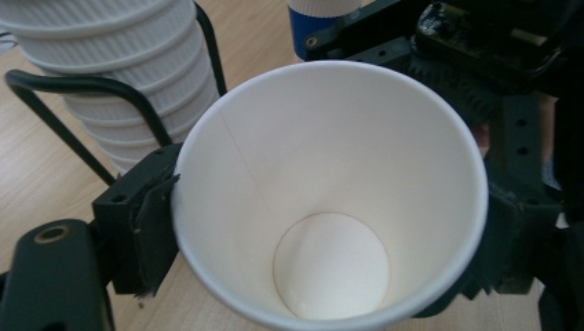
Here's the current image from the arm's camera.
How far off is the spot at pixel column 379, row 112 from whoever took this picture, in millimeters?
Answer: Depth: 94 millimeters.
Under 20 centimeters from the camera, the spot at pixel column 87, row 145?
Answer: no
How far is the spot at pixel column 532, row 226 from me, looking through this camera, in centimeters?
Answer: Its depth is about 6.3 centimeters.
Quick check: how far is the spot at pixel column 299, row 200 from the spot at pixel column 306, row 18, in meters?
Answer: roughly 0.210 meters
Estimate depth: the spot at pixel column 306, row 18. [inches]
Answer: Estimated at 10.9 inches.
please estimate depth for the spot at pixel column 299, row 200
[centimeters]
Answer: Estimated at 13.1 centimeters.
